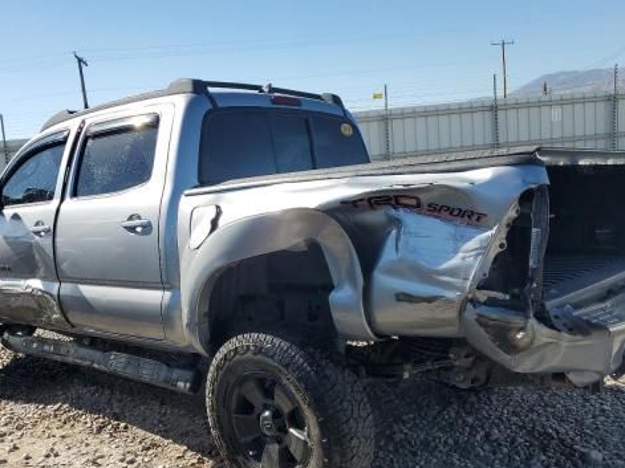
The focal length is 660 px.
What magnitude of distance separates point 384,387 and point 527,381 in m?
1.77

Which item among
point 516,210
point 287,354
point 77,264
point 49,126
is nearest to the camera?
point 516,210

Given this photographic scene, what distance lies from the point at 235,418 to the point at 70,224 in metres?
1.69

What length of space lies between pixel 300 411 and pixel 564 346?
3.78 feet

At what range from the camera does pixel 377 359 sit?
3119mm

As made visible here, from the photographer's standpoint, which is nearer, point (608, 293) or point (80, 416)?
point (608, 293)

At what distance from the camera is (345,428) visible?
277 cm

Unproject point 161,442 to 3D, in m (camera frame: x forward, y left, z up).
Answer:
(3.95, 0.93, -1.27)

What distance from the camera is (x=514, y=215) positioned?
240 cm

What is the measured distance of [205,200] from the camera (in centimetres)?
327

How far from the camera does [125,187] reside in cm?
377

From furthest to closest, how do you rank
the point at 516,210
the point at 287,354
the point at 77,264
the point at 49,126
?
the point at 49,126 > the point at 77,264 > the point at 287,354 > the point at 516,210

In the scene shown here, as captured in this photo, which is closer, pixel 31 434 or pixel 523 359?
pixel 523 359

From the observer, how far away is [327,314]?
338cm

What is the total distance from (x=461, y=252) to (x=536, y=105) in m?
23.3

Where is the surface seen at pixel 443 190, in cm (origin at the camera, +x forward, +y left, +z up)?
(247, -49, 16)

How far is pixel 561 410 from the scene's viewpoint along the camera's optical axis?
4.08m

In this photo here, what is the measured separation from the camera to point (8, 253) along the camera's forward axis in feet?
15.0

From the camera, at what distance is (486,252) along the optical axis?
2.39m

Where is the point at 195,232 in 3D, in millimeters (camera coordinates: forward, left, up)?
(3250, 583, 7)

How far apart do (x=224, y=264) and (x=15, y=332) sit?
285cm

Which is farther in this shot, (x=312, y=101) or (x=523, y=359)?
(x=312, y=101)

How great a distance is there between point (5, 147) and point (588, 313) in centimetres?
2153
